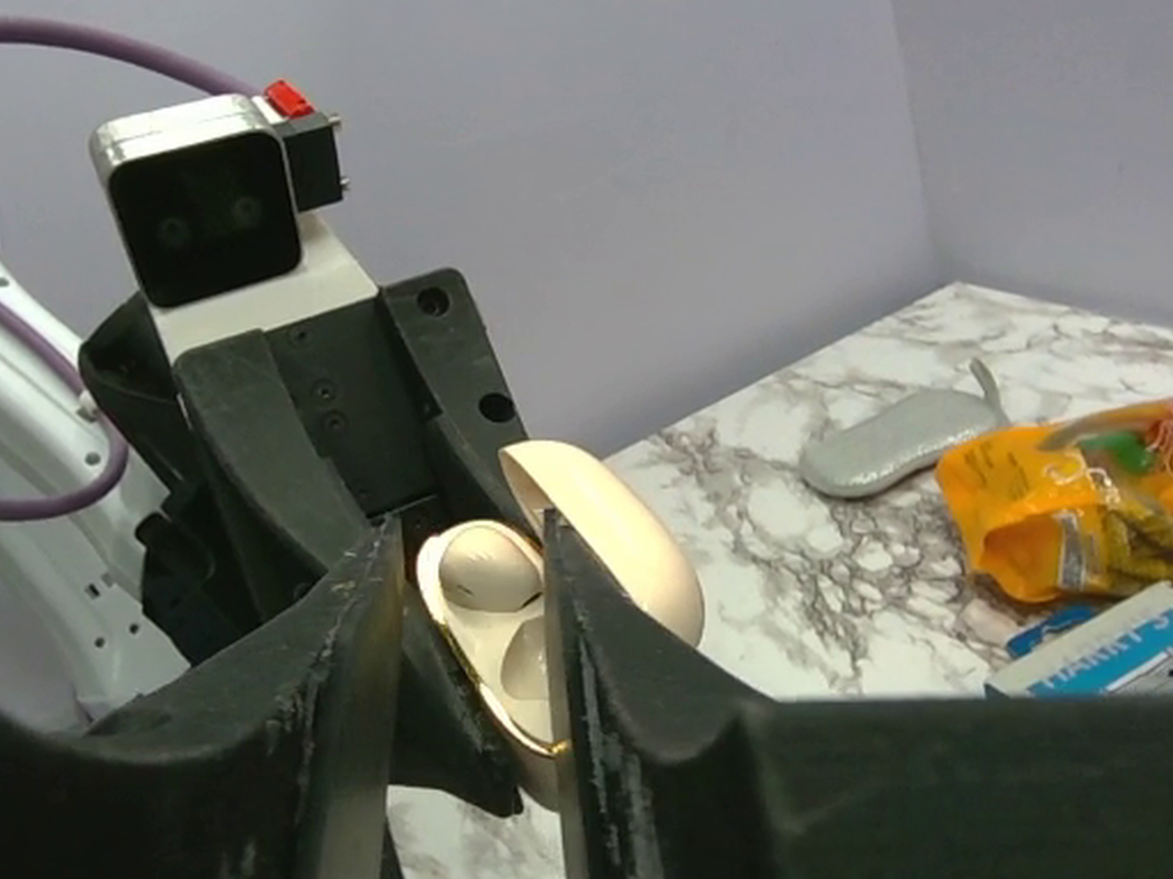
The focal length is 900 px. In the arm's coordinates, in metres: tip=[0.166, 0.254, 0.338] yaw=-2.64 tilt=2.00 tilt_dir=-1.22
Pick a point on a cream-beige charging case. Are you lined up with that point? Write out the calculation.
Cream-beige charging case: pixel (494, 643)
Spot straight below the gripper: (492, 601)
Gap right in the picture ~ -0.001 m
Gap up in the picture ~ -0.005 m
Picture right, in the arm's axes = (cos(yaw), sin(yaw)) = (cos(-2.64), sin(-2.64)) = (-0.877, -0.481)
Picture up, in the arm's axes = (-sin(yaw), cos(yaw)) = (0.481, -0.877)
Move = gap right * picture right + gap up * picture up = -0.001 * (-0.877, -0.481) + (-0.005) * (0.481, -0.877) = (-0.002, 0.005) m
New position = tip + move = (0.166, 0.254) + (-0.002, 0.005) = (0.164, 0.259) m
Length of the move = sqrt((-0.002)**2 + 0.005**2) = 0.005 m
Lined up (within 0.02 m)? 0.005 < 0.02, so yes
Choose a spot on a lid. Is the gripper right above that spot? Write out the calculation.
Lid: pixel (552, 473)
Spot straight below the gripper: (492, 601)
Gap right in the picture ~ 0.017 m
Gap up in the picture ~ 0.006 m
Picture right, in the arm's axes = (cos(yaw), sin(yaw)) = (cos(-2.64), sin(-2.64)) = (-0.877, -0.481)
Picture up, in the arm's axes = (-sin(yaw), cos(yaw)) = (0.481, -0.877)
Move = gap right * picture right + gap up * picture up = 0.017 * (-0.877, -0.481) + 0.006 * (0.481, -0.877) = (-0.012, -0.013) m
New position = tip + move = (0.166, 0.254) + (-0.012, -0.013) = (0.154, 0.241) m
Length of the move = sqrt((-0.012)**2 + (-0.013)**2) = 0.018 m
Lined up (within 0.02 m)? 0.018 < 0.02, so yes
